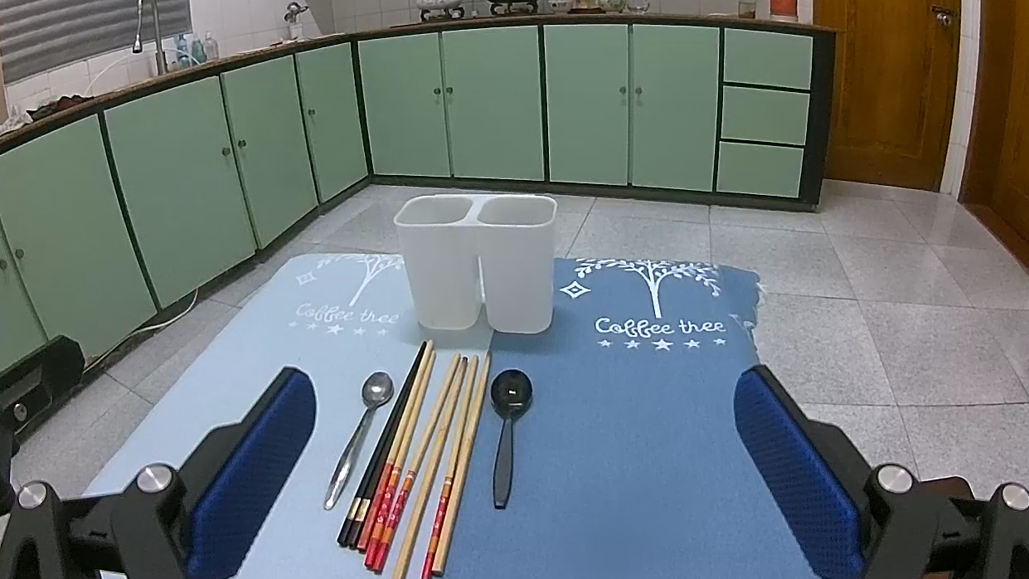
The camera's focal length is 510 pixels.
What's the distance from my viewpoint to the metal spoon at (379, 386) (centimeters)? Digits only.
43
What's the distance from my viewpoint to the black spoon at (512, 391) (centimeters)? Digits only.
41
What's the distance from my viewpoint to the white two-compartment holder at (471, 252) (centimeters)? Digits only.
48
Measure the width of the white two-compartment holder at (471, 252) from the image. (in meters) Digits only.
0.14
